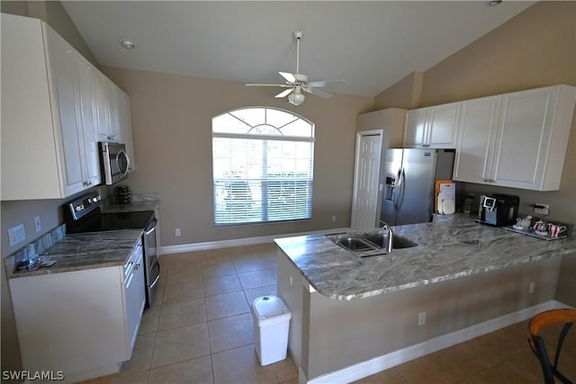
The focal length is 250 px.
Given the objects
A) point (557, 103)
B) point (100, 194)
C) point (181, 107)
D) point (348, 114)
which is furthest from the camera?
point (348, 114)

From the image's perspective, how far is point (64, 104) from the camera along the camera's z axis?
5.61ft

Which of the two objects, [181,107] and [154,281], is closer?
[154,281]

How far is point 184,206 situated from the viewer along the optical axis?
4.15 metres

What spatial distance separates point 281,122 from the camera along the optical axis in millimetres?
4520

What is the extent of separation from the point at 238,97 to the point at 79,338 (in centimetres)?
358

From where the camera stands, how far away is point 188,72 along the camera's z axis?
149 inches

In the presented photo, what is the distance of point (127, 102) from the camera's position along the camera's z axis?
11.5 feet

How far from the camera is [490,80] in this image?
3297 mm

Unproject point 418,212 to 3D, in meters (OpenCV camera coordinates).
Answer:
(1.83, 0.29, 3.53)

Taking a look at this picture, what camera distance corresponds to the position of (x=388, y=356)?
2033 millimetres

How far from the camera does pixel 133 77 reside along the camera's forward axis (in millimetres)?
3621

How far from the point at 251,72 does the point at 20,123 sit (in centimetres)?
292

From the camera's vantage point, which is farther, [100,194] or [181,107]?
[181,107]

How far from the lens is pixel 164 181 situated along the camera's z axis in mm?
3980

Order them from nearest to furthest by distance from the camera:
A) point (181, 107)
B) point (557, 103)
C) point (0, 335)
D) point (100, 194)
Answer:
1. point (0, 335)
2. point (557, 103)
3. point (100, 194)
4. point (181, 107)

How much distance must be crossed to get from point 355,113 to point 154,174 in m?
3.78

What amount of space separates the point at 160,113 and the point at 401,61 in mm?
3760

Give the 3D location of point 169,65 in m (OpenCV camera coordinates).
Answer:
(-1.67, -1.80, 3.58)

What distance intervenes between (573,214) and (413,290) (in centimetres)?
211

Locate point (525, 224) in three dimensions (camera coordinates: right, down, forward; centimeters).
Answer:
(251, 34, 267)

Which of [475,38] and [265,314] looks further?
[475,38]

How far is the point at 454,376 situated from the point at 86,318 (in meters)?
2.80
